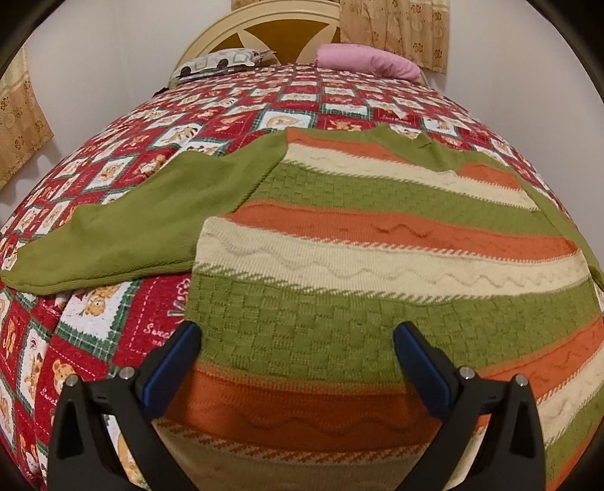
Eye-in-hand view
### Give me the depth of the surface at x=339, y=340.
9.1 centimeters

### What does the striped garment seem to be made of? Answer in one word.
Yarn

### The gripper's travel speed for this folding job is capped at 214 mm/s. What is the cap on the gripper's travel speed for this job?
214 mm/s

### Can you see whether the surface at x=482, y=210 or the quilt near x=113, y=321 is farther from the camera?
The surface at x=482, y=210

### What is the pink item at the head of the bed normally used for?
It is normally used to rest the head on while sleeping.

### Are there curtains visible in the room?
Yes, patterned curtains can be seen near the walls.

